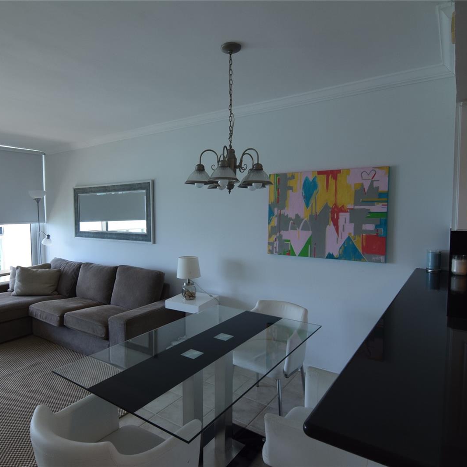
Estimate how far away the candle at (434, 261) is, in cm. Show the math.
Opposite edges: (434, 250), (433, 272)
Actual size ≈ 15.7 cm
Apparent size = sqrt((434 - 433)^2 + (272 - 250)^2) = 22 px
Focal length ≈ 310 px
Distance from the camera = focal length * actual size / apparent size = 310 * 15.7 / 22 = 221.2 cm
